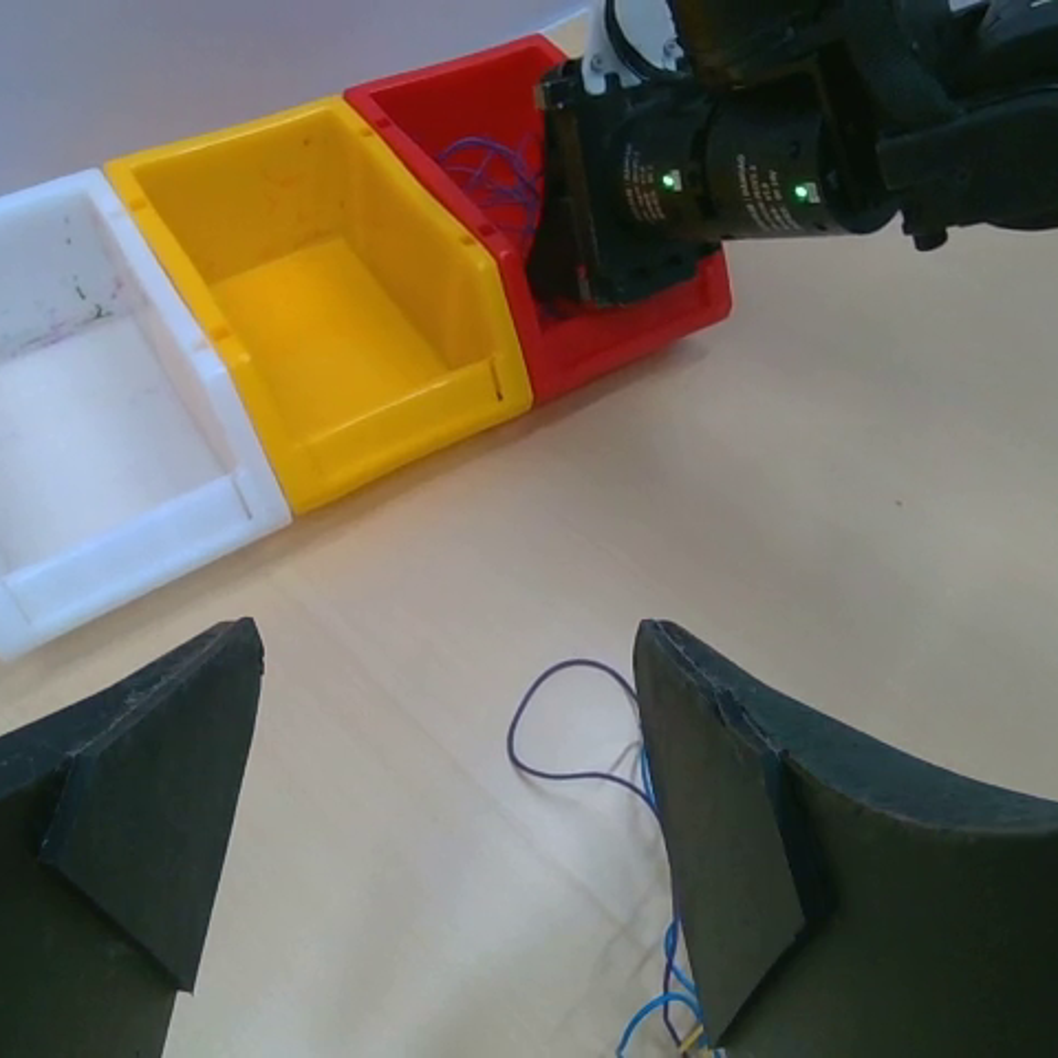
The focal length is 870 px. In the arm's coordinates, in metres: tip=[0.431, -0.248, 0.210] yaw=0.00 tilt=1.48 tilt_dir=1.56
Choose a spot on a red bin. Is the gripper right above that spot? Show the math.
Red bin: pixel (433, 109)
Spot straight below the gripper: (447, 887)
Gap right in the picture: about -0.012 m
Gap up in the picture: about 0.369 m
Picture right, in the arm's axes = (cos(yaw), sin(yaw)) = (cos(0.00), sin(0.00)) = (1.000, 0.000)
Picture up, in the arm's axes = (-sin(yaw), cos(yaw)) = (0.000, 1.000)
Move = gap right * picture right + gap up * picture up = -0.012 * (1.000, 0.000) + 0.369 * (0.000, 1.000) = (-0.012, 0.369) m
New position = tip + move = (0.431, -0.248) + (-0.012, 0.369) = (0.419, 0.121) m
Distance to move = sqrt((-0.012)^2 + 0.369^2) = 0.369 m
Lined up (within 0.02 m)? 0.369 >= 0.02, so no
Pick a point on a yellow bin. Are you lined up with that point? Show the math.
Yellow bin: pixel (349, 303)
Spot straight below the gripper: (447, 887)
Gap right in the picture: about -0.054 m
Gap up in the picture: about 0.285 m
Picture right, in the arm's axes = (cos(yaw), sin(yaw)) = (cos(0.00), sin(0.00)) = (1.000, 0.000)
Picture up, in the arm's axes = (-sin(yaw), cos(yaw)) = (0.000, 1.000)
Move = gap right * picture right + gap up * picture up = -0.054 * (1.000, 0.000) + 0.285 * (0.000, 1.000) = (-0.054, 0.285) m
New position = tip + move = (0.431, -0.248) + (-0.054, 0.285) = (0.377, 0.037) m
Distance to move = sqrt((-0.054)^2 + 0.285^2) = 0.290 m
Lined up (within 0.02 m)? 0.290 >= 0.02, so no
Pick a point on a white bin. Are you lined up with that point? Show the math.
White bin: pixel (73, 461)
Spot straight below the gripper: (447, 887)
Gap right in the picture: about -0.172 m
Gap up in the picture: about 0.180 m
Picture right, in the arm's axes = (cos(yaw), sin(yaw)) = (cos(0.00), sin(0.00)) = (1.000, 0.000)
Picture up, in the arm's axes = (-sin(yaw), cos(yaw)) = (0.000, 1.000)
Move = gap right * picture right + gap up * picture up = -0.172 * (1.000, 0.000) + 0.180 * (0.000, 1.000) = (-0.172, 0.180) m
New position = tip + move = (0.431, -0.248) + (-0.172, 0.180) = (0.259, -0.068) m
Distance to move = sqrt((-0.172)^2 + 0.180^2) = 0.249 m
Lined up (within 0.02 m)? 0.249 >= 0.02, so no
